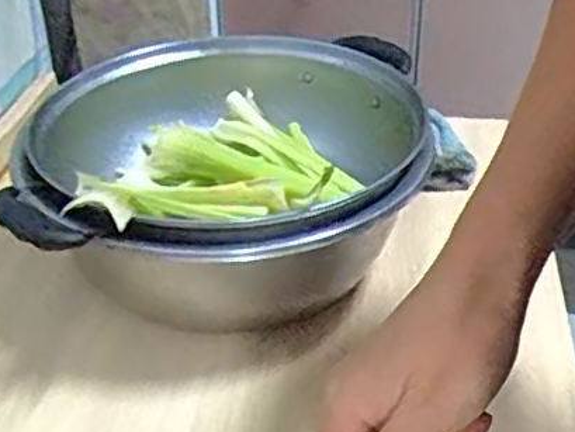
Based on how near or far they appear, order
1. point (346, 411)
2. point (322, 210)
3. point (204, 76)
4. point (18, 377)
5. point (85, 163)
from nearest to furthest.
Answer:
point (346, 411) → point (322, 210) → point (18, 377) → point (85, 163) → point (204, 76)

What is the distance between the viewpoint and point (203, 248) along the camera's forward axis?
0.48 meters

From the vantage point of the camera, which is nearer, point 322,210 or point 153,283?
point 322,210

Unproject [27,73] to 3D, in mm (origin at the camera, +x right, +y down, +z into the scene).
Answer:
(-255, -139, 825)

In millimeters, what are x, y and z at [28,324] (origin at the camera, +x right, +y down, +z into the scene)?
(-177, 74, 569)

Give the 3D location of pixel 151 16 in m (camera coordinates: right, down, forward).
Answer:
(-0.231, -0.338, 1.427)

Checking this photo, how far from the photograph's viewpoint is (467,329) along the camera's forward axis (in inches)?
11.75

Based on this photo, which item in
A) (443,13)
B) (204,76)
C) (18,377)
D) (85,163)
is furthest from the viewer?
(443,13)

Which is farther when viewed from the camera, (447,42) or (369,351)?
(447,42)

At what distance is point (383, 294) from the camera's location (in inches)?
24.25

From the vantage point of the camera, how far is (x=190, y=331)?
55.6 centimetres

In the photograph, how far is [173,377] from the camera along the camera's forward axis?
53.9 cm

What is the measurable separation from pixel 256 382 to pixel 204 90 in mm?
269

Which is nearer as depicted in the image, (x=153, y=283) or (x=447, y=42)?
(x=153, y=283)

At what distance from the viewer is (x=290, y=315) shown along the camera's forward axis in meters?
0.56

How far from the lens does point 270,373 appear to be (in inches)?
20.99

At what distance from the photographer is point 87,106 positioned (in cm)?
63.5

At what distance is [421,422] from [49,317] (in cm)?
36.0

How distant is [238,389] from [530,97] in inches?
10.68

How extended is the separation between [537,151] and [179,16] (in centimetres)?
125.3

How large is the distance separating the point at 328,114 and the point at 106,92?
17.6 centimetres

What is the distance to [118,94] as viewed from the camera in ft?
2.15

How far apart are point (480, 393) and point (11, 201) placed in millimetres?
317
